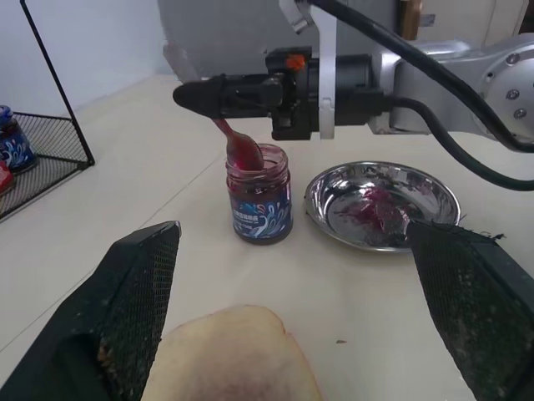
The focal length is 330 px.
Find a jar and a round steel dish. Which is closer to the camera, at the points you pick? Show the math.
Jar: pixel (260, 194), depth ~ 27.3 cm
Round steel dish: pixel (362, 202), depth ~ 34.0 cm
Depths: 27.3 < 34.0
Answer: jar
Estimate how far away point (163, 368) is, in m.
0.208
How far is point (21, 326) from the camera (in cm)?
25.5
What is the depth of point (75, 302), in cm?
6.0
